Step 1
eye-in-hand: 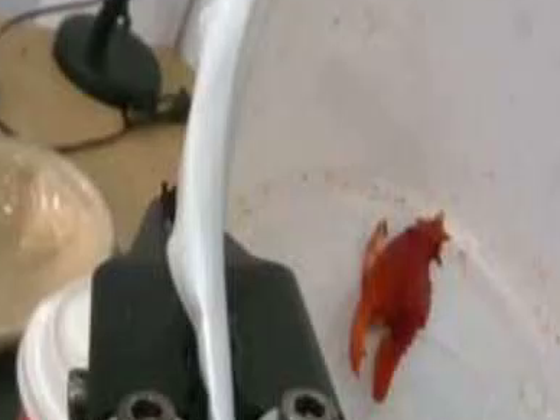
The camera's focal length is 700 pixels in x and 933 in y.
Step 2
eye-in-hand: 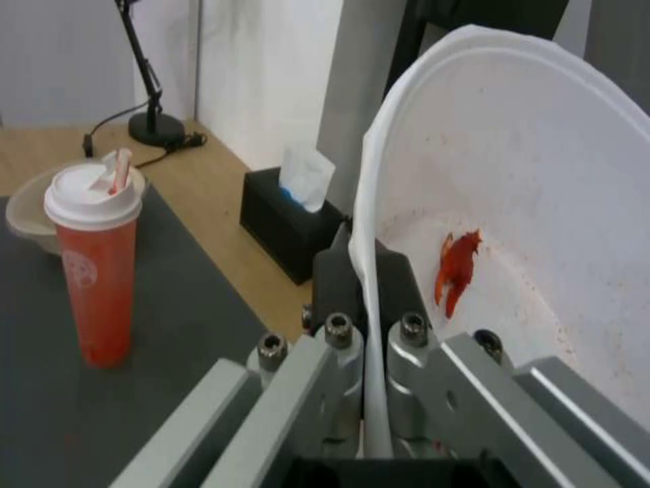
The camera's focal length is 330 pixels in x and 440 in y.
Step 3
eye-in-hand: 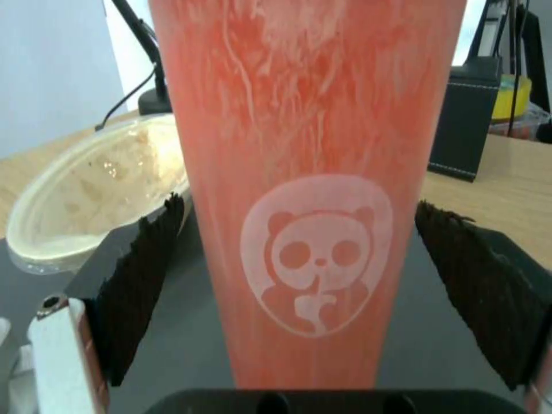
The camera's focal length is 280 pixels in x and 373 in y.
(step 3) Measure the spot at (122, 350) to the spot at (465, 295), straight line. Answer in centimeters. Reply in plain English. That's roughly 11 cm.
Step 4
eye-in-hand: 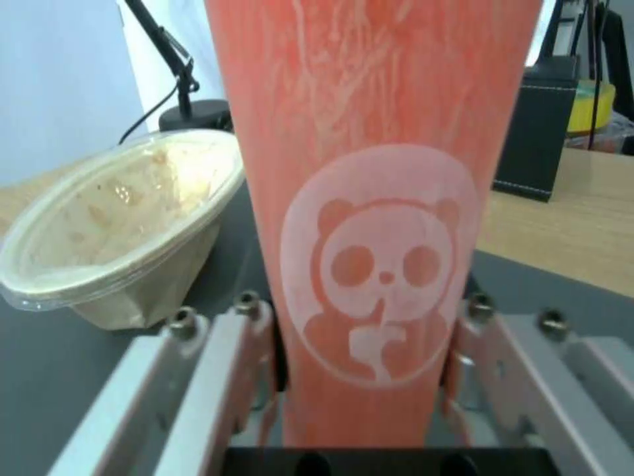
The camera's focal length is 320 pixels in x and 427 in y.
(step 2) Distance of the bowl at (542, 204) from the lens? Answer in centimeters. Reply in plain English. The bowl at (542, 204) sits about 19 cm away.
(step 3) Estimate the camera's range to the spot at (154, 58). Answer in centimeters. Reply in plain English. Depth: 61 cm.
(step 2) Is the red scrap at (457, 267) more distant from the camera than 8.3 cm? yes
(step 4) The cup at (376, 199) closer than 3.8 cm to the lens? no
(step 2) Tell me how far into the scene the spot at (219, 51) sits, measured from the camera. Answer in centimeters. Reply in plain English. I'd estimate 98 cm.
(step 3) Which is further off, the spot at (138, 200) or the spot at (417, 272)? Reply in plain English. The farther one is the spot at (138, 200).
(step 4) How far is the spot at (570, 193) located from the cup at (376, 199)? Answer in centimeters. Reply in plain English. Somewhere around 39 cm.
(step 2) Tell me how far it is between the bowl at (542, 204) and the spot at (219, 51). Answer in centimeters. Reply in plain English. Straight line: 100 cm.
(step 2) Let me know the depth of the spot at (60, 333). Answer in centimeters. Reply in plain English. 45 cm or so.
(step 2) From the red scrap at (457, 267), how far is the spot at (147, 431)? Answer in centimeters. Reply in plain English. That's roughly 40 cm.
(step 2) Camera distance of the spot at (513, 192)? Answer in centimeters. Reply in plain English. Roughly 19 cm.
